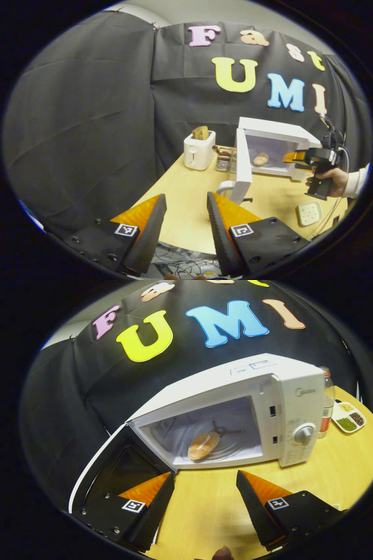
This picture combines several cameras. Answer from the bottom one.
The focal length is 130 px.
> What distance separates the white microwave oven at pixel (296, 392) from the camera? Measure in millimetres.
114 mm
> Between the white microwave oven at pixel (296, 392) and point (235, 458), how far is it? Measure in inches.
8.9 in
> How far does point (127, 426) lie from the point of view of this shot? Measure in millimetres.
274 mm
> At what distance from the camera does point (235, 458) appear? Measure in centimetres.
27.9 cm
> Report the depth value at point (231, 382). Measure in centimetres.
17.1 cm
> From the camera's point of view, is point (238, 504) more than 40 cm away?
No
